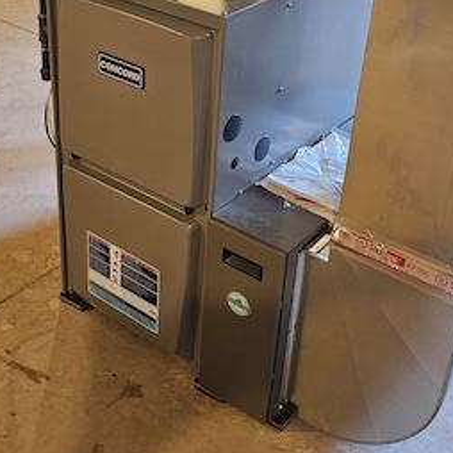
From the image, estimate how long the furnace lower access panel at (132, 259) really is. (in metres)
0.47 m.
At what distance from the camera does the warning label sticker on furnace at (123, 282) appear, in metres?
2.22 m.
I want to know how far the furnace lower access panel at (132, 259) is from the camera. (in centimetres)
216 cm.
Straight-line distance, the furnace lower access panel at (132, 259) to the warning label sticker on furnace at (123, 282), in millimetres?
86 mm.
